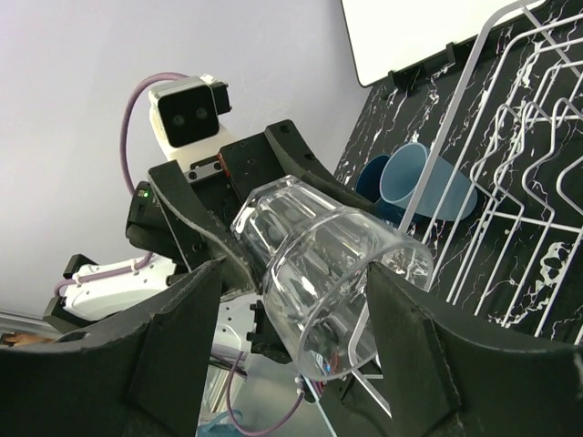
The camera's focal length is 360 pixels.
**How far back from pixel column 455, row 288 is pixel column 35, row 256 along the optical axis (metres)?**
~0.291 m

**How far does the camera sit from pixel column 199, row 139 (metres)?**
~0.276 m

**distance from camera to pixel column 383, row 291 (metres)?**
~0.117 m

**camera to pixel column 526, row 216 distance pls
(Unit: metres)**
~0.381 m

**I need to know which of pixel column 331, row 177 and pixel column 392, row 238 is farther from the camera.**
Pixel column 331, row 177

